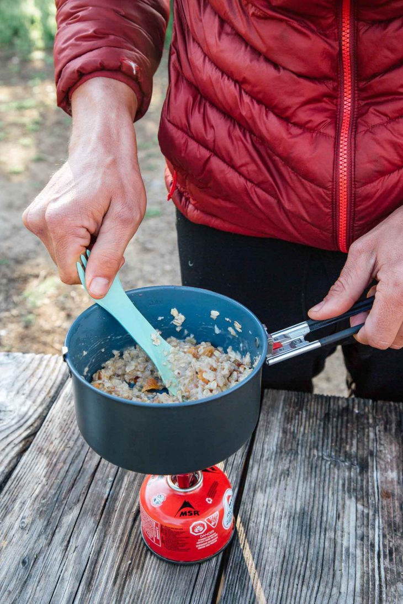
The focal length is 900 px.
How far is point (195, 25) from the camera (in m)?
0.868
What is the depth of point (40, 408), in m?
0.982
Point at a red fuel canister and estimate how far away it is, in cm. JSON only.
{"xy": [186, 515], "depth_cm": 81.6}
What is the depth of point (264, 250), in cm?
97.9
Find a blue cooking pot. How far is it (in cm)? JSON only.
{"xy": [167, 420], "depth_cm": 70.8}
